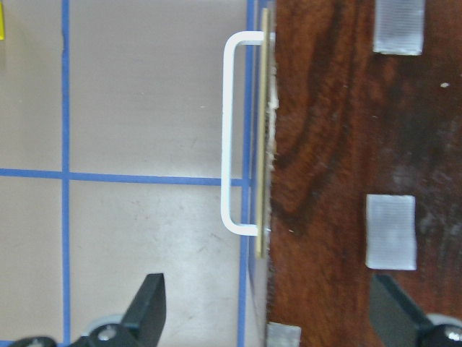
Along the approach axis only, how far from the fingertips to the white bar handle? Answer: 14.0 centimeters
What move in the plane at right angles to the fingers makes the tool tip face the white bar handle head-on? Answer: 0.9 centimeters to the left, then 12.1 centimeters up
